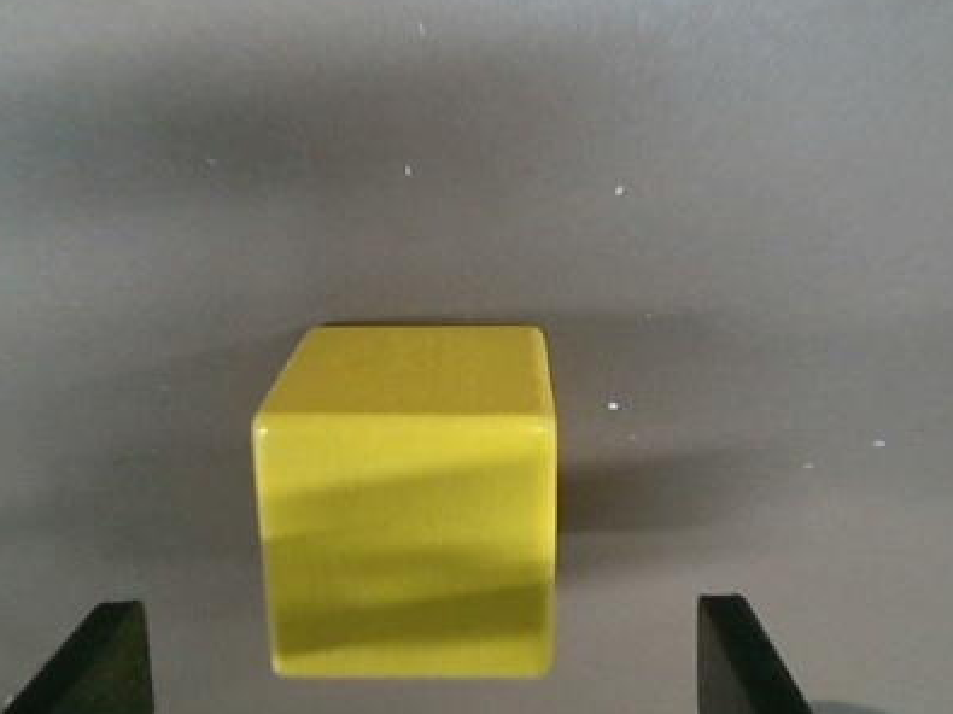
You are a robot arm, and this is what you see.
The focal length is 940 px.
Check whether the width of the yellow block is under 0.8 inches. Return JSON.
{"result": false}

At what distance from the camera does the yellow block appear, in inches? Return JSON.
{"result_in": 6.1}

